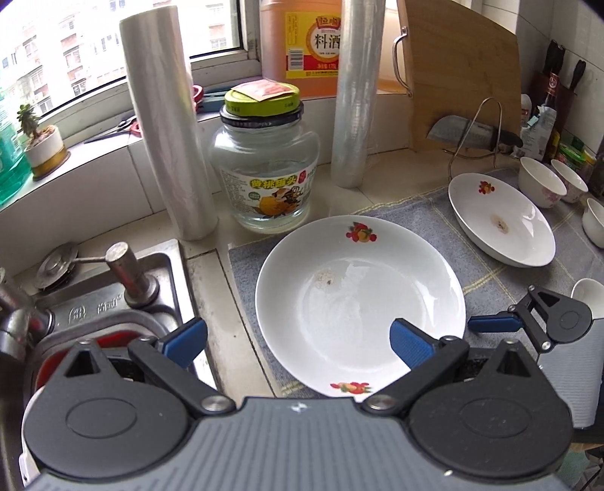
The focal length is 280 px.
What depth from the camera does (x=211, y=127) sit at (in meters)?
0.30

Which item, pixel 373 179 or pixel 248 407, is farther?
pixel 373 179

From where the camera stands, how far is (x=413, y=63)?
28.1cm

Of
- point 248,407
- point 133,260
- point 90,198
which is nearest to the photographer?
point 248,407

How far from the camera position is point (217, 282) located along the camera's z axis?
273 mm

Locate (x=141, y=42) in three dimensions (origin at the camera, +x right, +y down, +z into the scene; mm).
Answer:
(-123, -164, 148)

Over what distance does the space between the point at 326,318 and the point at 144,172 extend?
0.27m

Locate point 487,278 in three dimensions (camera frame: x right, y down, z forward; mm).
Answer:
(217, 28, 272)

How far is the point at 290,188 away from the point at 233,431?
244 millimetres

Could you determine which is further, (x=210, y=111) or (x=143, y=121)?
(x=210, y=111)

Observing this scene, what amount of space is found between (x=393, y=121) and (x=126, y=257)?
1.400 ft

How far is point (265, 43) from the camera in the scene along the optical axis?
29.2 centimetres

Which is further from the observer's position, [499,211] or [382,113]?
[382,113]

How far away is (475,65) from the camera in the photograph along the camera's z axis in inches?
12.32

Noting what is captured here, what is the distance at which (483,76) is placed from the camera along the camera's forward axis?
1.072 ft

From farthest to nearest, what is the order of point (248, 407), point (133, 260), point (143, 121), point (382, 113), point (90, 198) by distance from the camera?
point (382, 113), point (90, 198), point (133, 260), point (143, 121), point (248, 407)

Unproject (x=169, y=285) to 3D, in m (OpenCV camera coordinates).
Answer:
(-0.135, 0.034, 0.271)

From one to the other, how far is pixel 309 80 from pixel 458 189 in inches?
9.87

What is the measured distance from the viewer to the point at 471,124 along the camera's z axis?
0.34m

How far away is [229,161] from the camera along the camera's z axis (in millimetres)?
248

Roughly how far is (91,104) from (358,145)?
388 millimetres

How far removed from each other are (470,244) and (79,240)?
1.707ft

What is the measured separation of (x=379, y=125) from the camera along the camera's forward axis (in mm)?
405
